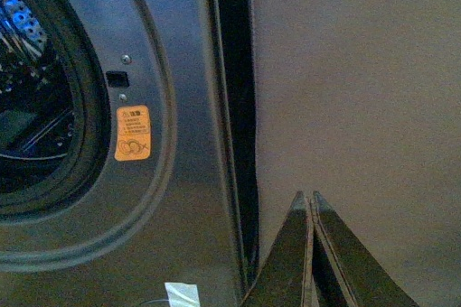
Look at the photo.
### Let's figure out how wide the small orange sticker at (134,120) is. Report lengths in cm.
Looks like 3 centimeters.

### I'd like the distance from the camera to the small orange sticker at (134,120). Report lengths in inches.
Roughly 13 inches.

